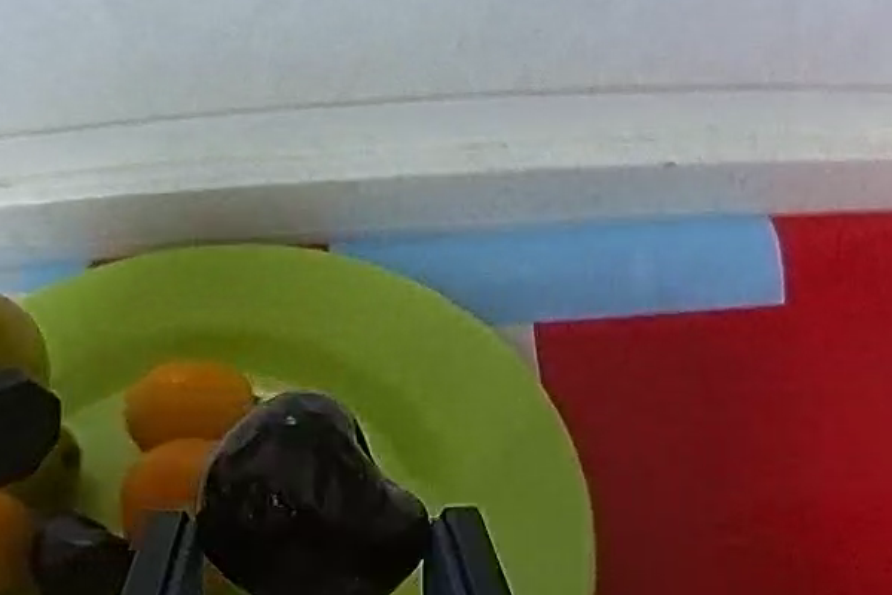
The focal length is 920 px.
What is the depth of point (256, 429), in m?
0.119
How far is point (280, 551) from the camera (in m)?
0.114
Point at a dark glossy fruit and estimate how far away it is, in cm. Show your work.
Location: (302, 524)
Opposite edges: (228, 576), (372, 461)
Size in the image = √((372 - 228)² + (576 - 461)²) = 184 px
Real size ≈ 2.4 cm
Distance = focal length · real size / size in the image = 920 · 2.4 / 184 = 12.0 cm
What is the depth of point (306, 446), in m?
0.116
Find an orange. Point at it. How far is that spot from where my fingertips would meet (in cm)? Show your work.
Where the fingertips would meet: at (320, 540), depth ≈ 12.9 cm
Orange: at (188, 396), depth ≈ 25.1 cm
Forward = object depth - fingertip depth = 25.1 - 12.9 = 12.2 cm
Right of the fingertips ≈ -3.6 cm
Down from the fingertips ≈ -0.7 cm
Distance = √(forward² + right² + down²) = √(12.2² + (-3.6)² + (-0.7)²) = 12.7 cm
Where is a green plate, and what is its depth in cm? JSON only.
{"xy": [451, 409], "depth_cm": 25.8}
